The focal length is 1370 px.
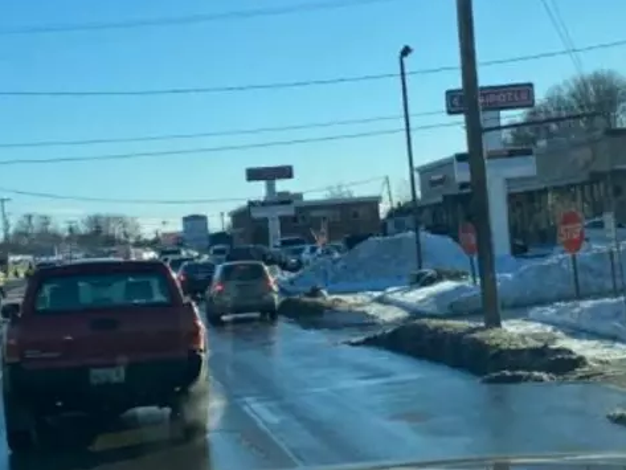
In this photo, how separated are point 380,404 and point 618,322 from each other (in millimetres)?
8371

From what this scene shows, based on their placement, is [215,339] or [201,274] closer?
[215,339]

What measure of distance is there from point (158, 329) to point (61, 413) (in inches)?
52.8

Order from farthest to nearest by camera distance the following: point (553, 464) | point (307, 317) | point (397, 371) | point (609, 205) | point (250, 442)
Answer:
point (609, 205)
point (307, 317)
point (397, 371)
point (250, 442)
point (553, 464)

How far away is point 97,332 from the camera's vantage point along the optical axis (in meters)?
12.9

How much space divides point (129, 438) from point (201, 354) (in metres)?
1.09

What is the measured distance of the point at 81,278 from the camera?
13624 mm

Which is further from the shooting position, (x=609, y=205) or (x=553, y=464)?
(x=609, y=205)

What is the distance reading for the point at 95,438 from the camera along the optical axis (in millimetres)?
13448

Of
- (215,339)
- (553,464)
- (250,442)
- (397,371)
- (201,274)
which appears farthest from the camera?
(201,274)

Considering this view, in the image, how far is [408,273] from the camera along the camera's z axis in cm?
5575

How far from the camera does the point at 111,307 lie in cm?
1316

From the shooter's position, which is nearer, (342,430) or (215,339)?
(342,430)

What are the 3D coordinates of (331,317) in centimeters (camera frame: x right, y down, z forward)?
(46, 201, 3355)

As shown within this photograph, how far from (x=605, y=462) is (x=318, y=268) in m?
52.8

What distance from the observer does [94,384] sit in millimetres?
12878

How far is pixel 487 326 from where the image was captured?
21.8 m

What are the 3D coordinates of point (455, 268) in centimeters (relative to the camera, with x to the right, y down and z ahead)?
(535, 124, 5112)

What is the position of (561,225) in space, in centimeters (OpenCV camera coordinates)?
(425, -16, 2324)

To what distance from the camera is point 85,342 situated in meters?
12.8

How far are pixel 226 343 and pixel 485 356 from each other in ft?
31.3

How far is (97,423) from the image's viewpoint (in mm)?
14698

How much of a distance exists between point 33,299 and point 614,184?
54.7 m
